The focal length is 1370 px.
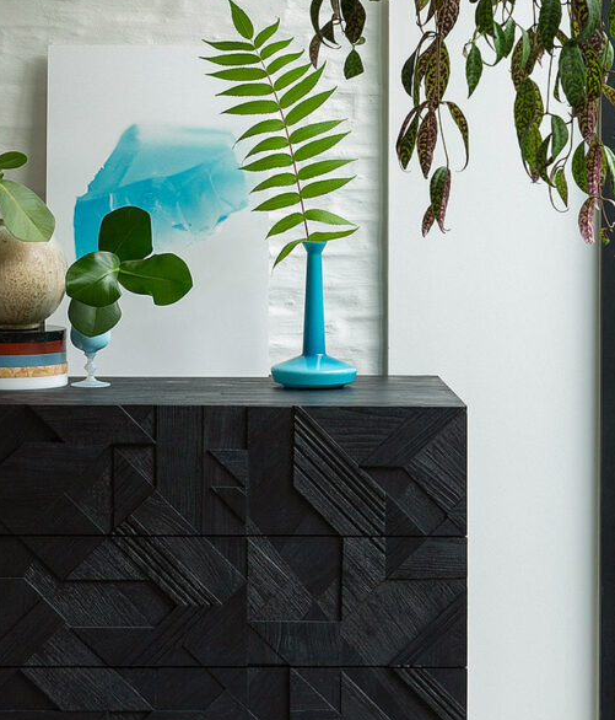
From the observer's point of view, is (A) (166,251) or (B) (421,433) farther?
(A) (166,251)

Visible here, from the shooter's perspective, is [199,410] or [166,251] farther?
[166,251]

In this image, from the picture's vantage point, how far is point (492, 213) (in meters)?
3.13

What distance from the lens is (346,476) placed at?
8.48ft

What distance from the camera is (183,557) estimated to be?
259cm

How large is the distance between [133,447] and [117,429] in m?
0.05

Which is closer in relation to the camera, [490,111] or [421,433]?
[421,433]

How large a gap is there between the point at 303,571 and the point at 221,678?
0.26 m

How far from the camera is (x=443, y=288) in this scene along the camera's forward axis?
3.13 m

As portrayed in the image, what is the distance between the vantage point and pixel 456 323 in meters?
3.14

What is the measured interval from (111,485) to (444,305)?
0.95 metres

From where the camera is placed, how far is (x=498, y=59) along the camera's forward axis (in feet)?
5.64

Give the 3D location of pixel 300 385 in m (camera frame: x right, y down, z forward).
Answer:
(-0.02, 0.05, 2.80)

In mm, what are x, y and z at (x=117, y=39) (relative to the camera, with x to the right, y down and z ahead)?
(-427, -717, 3096)

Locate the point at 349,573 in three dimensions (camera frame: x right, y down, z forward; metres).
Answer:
(0.08, 0.40, 2.60)

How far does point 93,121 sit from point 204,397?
2.50ft

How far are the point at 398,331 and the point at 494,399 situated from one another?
0.90 feet

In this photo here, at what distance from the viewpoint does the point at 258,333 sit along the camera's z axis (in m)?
3.10

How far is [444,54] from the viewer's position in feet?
5.35

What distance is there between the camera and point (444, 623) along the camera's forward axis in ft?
8.58

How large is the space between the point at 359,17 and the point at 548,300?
4.77 feet
